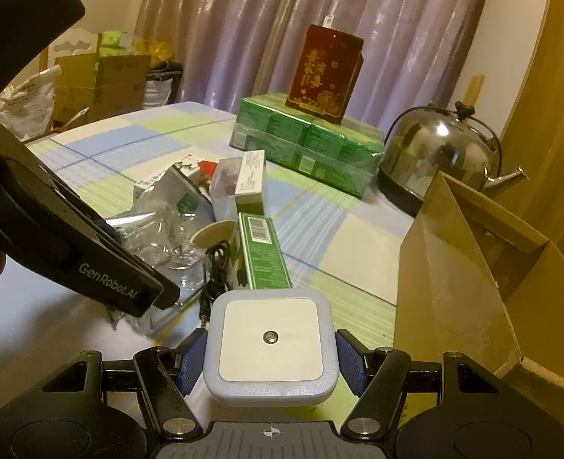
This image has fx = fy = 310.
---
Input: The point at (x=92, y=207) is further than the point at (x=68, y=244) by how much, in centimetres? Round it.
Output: 22 centimetres
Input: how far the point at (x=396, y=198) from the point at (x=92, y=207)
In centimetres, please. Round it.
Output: 51 centimetres
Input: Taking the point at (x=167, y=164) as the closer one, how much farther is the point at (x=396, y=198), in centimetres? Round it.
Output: 14 centimetres
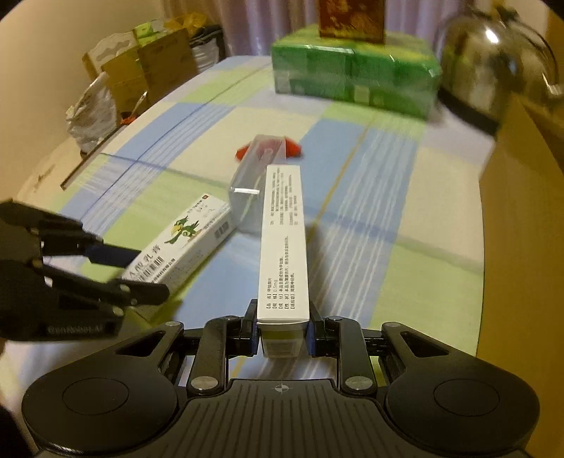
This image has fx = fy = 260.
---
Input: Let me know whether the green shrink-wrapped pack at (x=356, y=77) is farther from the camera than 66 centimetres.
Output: No
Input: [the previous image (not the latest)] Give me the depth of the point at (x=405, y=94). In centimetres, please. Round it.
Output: 126 centimetres
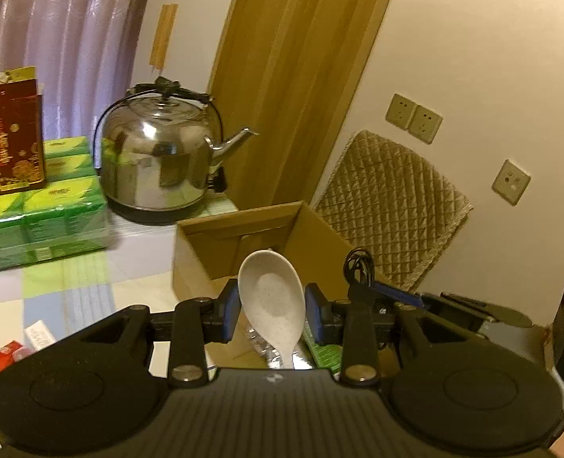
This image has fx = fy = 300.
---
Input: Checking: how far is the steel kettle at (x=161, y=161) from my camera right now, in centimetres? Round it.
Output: 46 centimetres
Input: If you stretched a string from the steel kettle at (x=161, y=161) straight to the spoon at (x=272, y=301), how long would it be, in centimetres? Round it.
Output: 40 centimetres
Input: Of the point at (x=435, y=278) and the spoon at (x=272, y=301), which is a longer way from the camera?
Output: The point at (x=435, y=278)
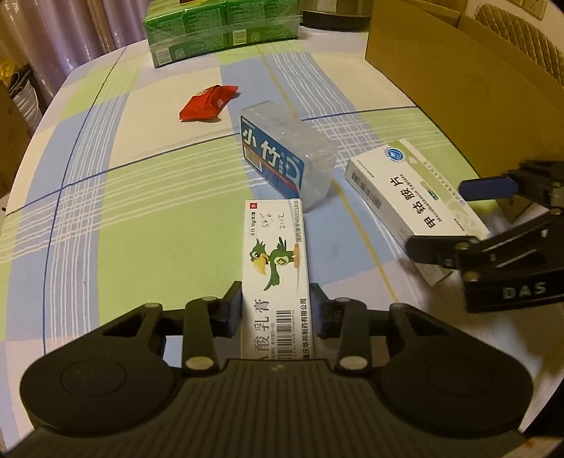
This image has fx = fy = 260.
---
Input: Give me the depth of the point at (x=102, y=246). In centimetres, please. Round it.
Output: 19 centimetres
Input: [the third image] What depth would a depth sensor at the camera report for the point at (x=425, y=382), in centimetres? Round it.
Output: 5 centimetres
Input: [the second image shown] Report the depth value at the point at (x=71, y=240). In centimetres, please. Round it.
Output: 15 centimetres
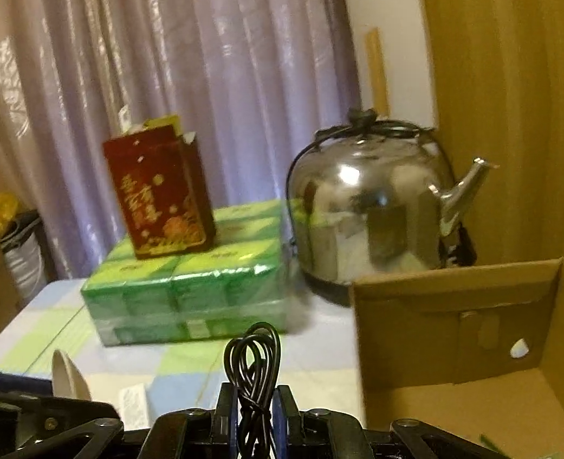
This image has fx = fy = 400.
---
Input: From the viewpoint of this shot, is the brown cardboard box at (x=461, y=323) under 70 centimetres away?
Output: Yes
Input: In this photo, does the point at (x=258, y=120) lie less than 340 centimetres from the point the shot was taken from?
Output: Yes
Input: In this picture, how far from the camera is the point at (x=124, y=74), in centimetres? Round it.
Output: 132 centimetres
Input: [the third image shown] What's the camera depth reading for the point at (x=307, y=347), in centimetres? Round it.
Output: 35 centimetres
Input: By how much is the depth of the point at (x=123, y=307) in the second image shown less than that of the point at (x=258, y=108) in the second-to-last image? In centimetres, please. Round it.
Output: 5 centimetres
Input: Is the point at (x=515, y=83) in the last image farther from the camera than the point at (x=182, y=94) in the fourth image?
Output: Yes
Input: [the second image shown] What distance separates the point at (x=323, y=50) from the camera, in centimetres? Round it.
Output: 31 centimetres
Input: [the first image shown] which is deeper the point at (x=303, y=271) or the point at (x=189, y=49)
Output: The point at (x=189, y=49)
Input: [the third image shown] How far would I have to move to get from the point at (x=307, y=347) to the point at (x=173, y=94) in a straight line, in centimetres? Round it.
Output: 46 centimetres
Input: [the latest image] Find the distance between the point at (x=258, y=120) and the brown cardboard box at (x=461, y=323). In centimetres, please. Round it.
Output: 119 centimetres
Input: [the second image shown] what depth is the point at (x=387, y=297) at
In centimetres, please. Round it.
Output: 19 centimetres
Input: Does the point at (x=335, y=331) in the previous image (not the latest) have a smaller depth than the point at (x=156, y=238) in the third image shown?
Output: Yes
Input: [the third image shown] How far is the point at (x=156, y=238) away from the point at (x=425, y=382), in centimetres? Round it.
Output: 50 centimetres
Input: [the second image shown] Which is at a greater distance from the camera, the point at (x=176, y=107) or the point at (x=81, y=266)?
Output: The point at (x=176, y=107)
